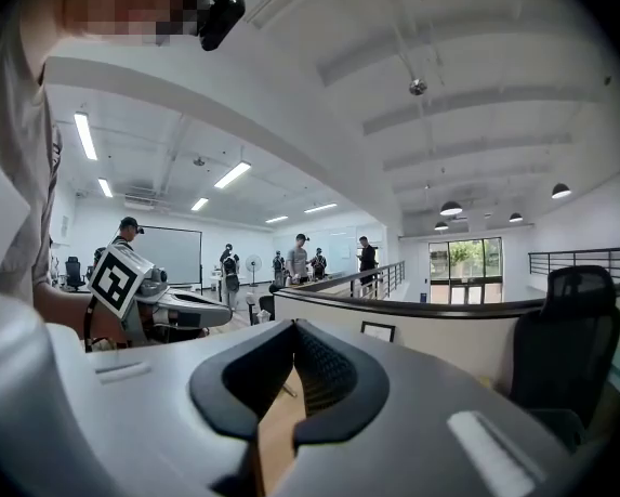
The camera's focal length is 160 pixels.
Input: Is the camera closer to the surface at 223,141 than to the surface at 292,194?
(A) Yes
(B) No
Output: (A)
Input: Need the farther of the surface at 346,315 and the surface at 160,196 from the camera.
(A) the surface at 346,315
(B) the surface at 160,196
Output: (B)
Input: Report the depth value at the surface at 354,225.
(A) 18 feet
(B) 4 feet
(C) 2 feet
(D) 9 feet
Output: (A)
